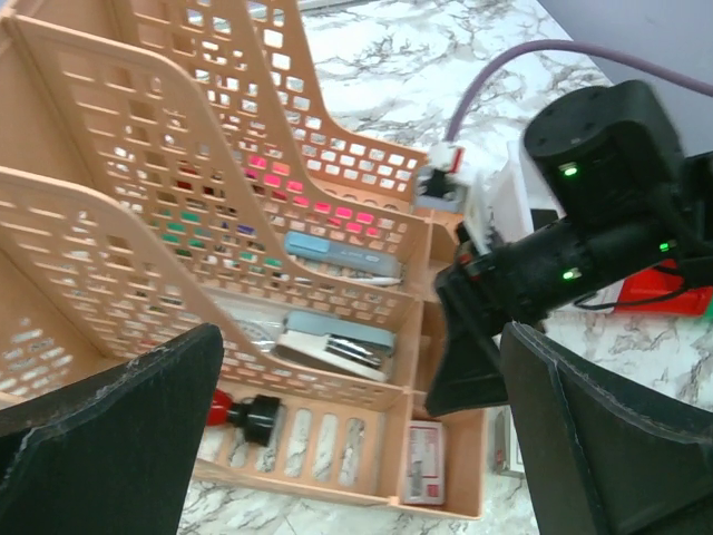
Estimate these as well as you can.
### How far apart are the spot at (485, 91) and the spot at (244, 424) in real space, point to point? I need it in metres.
0.545 m

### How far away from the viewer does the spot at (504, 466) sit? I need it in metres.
0.416 m

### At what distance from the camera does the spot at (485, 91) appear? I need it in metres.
0.677 m

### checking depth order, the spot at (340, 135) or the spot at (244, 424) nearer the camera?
The spot at (244, 424)

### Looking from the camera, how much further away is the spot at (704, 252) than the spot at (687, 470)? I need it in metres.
0.190 m

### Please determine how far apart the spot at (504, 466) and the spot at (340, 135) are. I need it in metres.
0.343 m

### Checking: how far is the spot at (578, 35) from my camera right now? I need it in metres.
0.792 m

